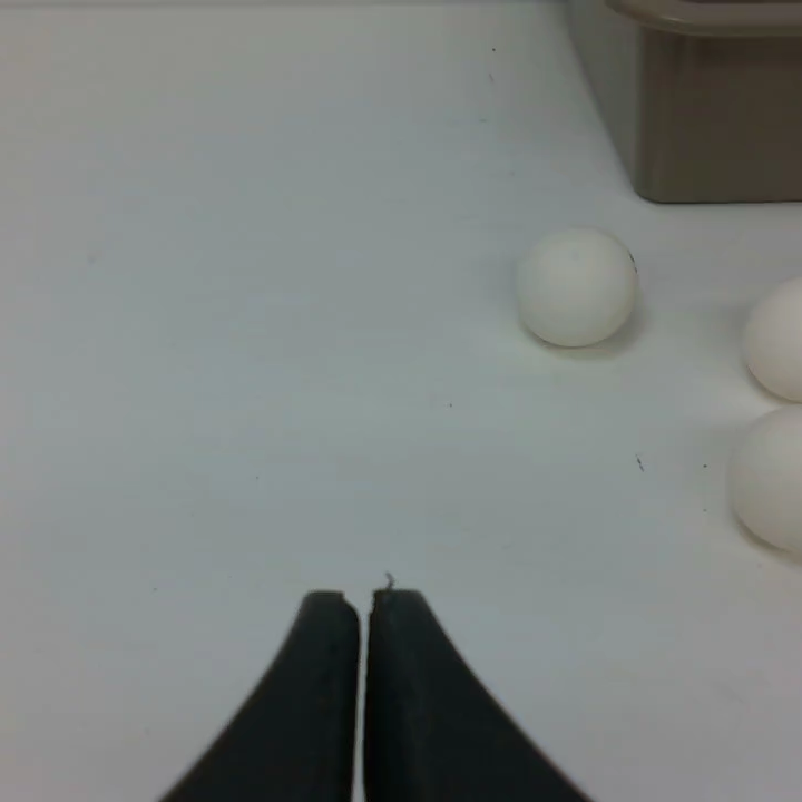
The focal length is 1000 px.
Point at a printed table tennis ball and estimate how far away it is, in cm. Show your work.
Pixel: (576, 276)
Opposite edges: (516, 294), (636, 280)
Size in the image = sqrt((636 - 516)**2 + (294 - 280)**2) = 121 px
Real size ~ 3.9 cm
Distance = focal length * real size / size in the image = 1000 * 3.9 / 121 = 32.2 cm
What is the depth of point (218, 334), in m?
0.345
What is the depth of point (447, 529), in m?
0.287
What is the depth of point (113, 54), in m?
0.491
